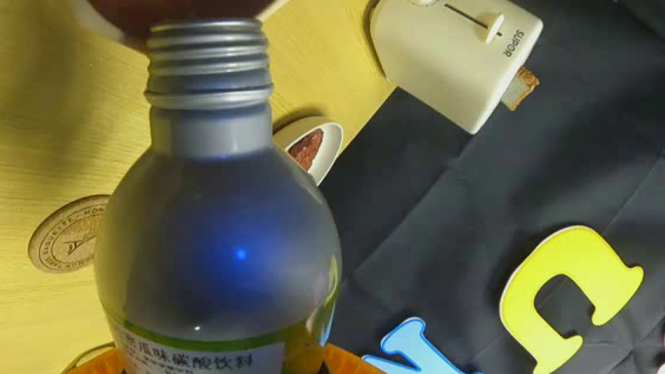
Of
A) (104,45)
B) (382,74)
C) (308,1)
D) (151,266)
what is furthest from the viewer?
(382,74)

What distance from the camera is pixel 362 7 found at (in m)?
0.38

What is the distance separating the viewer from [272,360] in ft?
0.28

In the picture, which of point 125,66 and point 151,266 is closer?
point 151,266

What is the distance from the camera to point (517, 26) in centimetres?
32.3

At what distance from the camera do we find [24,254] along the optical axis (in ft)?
0.74

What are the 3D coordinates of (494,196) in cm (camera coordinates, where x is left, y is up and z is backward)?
(-30.8, -1.8, -68.1)

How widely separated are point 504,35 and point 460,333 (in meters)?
0.60

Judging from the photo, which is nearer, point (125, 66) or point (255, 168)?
point (255, 168)

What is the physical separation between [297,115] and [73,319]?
14.70 inches

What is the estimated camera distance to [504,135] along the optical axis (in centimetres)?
68.3

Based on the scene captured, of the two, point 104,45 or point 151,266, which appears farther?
point 104,45

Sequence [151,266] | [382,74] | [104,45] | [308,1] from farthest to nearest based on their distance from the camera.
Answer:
1. [382,74]
2. [308,1]
3. [104,45]
4. [151,266]

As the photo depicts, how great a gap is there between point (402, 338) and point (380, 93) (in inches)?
20.00

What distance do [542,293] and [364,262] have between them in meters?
0.38

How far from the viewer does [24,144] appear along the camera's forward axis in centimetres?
17.9

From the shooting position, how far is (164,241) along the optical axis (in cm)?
7.1

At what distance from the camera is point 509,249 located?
67.0 centimetres

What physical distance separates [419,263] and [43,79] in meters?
0.66

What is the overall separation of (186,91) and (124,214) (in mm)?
34

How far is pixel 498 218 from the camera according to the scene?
26.66 inches

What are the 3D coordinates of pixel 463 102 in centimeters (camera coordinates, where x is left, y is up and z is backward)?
(-15.3, 10.7, -41.1)

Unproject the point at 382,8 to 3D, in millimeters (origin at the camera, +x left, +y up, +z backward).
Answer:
(-64, 212, -368)
